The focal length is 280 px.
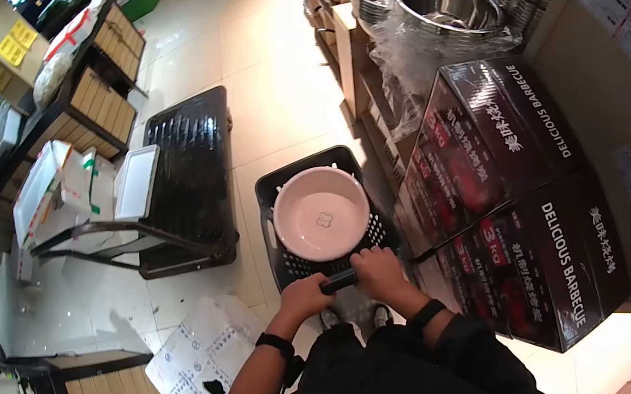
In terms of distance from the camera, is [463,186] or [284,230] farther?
[284,230]

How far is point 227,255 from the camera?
1.22 m

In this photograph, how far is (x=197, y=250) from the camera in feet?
3.77

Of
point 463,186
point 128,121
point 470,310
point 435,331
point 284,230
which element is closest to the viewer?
point 435,331

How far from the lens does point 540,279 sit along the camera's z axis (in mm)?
289

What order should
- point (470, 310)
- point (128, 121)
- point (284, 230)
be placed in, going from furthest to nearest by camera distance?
1. point (128, 121)
2. point (284, 230)
3. point (470, 310)

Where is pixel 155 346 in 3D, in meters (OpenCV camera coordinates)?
(-0.982, 0.846, 1.310)

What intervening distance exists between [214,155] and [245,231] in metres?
0.44

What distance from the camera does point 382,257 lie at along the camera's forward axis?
0.53m

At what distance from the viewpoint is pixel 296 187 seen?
1.06 m

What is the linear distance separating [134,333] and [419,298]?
1.76 m

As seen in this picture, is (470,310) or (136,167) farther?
(136,167)

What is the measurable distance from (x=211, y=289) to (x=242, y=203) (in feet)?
1.64

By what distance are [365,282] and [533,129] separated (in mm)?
411

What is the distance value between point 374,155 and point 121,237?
5.325 feet

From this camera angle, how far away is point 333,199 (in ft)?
3.54

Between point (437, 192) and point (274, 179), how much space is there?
2.079 ft

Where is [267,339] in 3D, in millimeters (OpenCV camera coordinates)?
(-88, 241, 435)

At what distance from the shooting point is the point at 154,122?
1552 mm

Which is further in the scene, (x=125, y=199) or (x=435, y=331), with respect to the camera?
(x=125, y=199)

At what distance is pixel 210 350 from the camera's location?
965mm

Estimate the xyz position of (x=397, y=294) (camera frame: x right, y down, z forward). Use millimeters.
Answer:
(139, 166, 451)

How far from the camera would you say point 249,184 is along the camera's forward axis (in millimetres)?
1572
